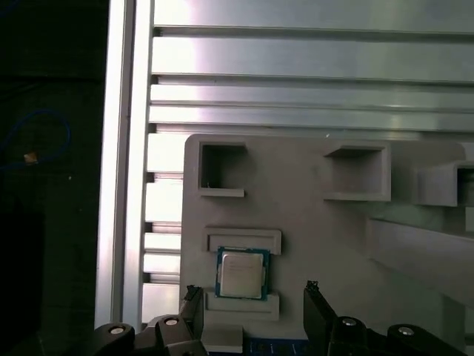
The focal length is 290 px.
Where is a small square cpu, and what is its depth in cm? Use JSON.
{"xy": [242, 267], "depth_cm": 21.0}
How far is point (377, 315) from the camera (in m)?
0.22
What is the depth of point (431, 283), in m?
0.15
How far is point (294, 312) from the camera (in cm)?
22.3
